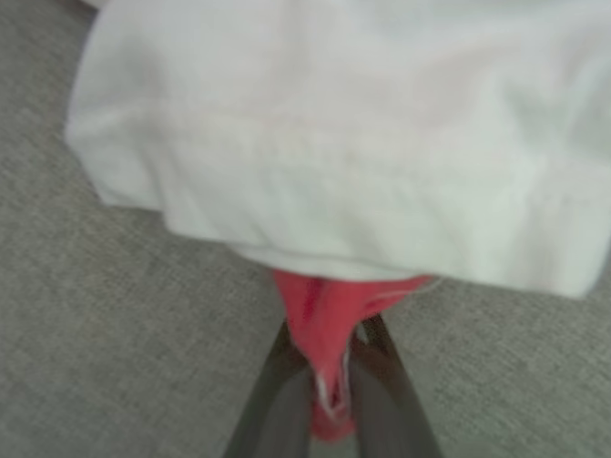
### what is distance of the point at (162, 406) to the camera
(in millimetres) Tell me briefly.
It's 93 mm away.

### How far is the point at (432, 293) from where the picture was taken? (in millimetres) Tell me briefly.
91 mm or so.

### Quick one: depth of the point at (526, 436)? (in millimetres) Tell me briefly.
Maybe 90 mm.

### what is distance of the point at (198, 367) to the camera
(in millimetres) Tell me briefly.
92 mm.

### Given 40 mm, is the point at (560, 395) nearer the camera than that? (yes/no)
no

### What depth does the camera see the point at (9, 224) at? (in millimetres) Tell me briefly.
That's 95 mm.

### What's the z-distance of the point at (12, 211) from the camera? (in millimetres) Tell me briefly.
It's about 95 mm away.

